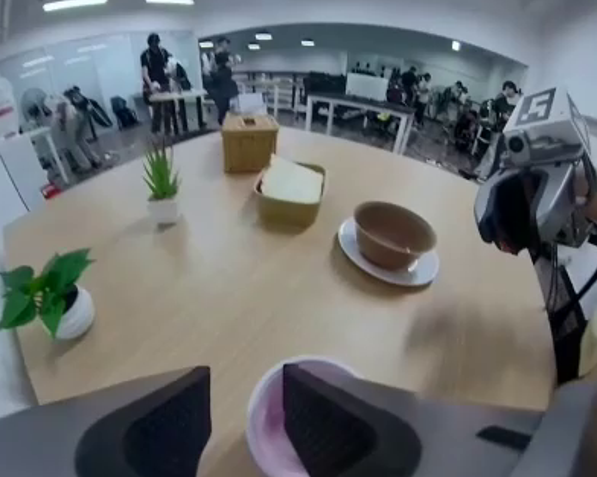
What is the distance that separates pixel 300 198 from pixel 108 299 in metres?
0.311

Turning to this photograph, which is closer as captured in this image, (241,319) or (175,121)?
(241,319)

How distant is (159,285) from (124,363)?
10.5 centimetres

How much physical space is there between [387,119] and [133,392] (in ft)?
17.164

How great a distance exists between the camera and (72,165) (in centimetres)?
228.3

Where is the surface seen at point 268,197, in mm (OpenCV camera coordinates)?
(-45, -65, 356)

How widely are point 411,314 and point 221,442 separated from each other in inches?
9.74

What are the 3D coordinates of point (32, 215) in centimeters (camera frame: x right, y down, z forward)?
(-61.0, -7.2, 31.7)

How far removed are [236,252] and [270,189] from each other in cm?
12.1

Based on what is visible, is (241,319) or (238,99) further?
(238,99)

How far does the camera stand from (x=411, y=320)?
0.262m

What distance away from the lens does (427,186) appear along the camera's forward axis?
1.957 ft

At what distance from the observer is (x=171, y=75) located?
261.1 centimetres

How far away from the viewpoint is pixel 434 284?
1.037 ft

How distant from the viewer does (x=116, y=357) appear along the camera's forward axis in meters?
0.166

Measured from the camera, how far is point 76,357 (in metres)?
0.150

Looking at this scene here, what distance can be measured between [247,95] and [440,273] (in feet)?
9.206

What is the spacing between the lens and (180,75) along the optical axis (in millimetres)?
2719

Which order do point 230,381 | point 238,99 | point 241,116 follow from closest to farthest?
point 230,381
point 241,116
point 238,99

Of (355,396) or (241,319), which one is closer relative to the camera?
(355,396)

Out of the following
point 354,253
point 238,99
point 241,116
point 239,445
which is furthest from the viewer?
point 238,99

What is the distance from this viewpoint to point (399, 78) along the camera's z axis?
14.001 feet

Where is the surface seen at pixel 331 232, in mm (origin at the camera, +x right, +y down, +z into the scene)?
(53, -10, 378)
